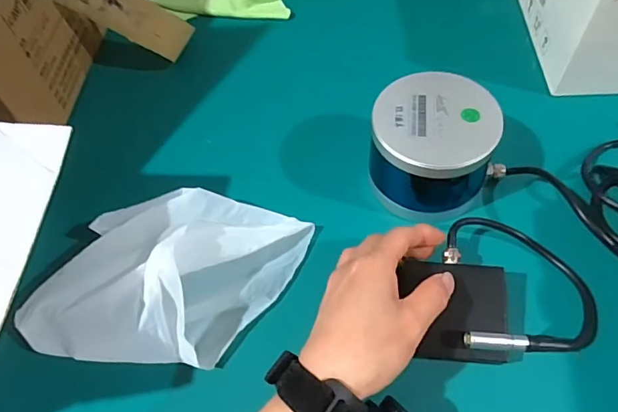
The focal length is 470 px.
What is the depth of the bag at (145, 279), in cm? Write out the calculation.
Endpoints: (15, 325), (313, 225)
True size ≈ 24.1 cm
Apparent size = √((313 - 15)² + (325 - 225)²) = 314 px
Depth = focal length × true size / apparent size = 470 × 24.1 / 314 = 36.1 cm
